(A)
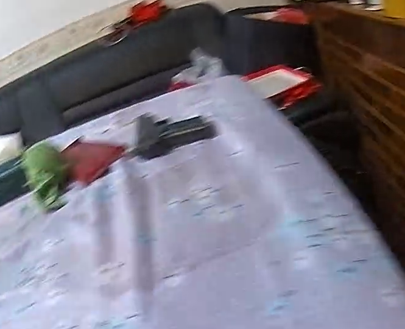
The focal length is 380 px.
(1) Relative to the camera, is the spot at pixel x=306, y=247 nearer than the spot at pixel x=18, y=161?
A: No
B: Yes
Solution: B
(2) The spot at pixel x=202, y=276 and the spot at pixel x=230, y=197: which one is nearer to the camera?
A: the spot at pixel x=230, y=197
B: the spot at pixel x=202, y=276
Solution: B
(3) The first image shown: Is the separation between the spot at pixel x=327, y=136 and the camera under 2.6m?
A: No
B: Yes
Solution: B
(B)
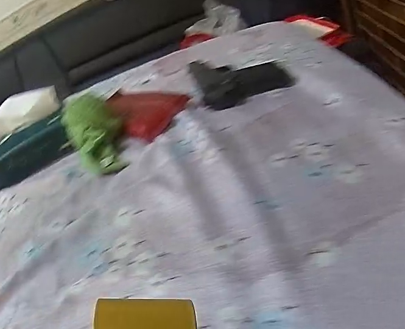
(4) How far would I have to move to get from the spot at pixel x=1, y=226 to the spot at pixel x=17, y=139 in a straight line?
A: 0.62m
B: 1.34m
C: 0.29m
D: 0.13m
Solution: D
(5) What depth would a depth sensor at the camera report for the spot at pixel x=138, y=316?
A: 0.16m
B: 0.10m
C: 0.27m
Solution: B
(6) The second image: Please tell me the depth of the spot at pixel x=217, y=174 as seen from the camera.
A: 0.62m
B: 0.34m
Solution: B
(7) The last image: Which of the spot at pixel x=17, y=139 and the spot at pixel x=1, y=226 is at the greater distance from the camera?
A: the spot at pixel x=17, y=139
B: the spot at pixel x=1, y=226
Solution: A
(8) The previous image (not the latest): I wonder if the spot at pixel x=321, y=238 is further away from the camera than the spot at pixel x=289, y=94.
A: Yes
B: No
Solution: B
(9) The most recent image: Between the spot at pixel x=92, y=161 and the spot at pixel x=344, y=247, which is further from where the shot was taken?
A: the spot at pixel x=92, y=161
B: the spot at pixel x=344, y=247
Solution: A
